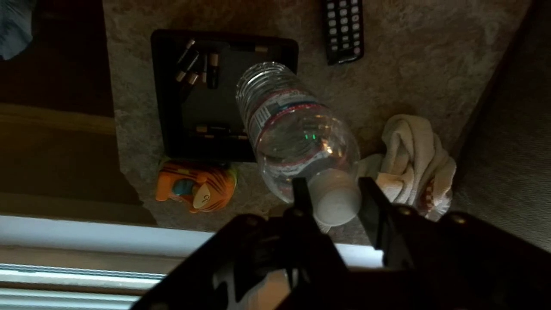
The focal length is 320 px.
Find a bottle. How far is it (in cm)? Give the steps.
Pixel: (303, 141)
Edge pixels: (264, 180), (331, 112)
Apparent span = √((331 - 264)² + (180 - 112)²) = 95 px
True span ≈ 6.2 cm
Depth = focal length · true span / apparent span = 320 · 6.2 / 95 = 20.9 cm
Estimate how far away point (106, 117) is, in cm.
103.5
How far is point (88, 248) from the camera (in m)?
0.650
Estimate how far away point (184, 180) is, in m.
0.465
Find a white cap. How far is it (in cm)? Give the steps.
Pixel: (335, 195)
Edge pixels: (330, 169), (340, 224)
Apparent span = √((340 - 330)² + (224 - 169)²) = 56 px
True span ≈ 2.9 cm
Depth = focal length · true span / apparent span = 320 · 2.9 / 56 = 16.6 cm
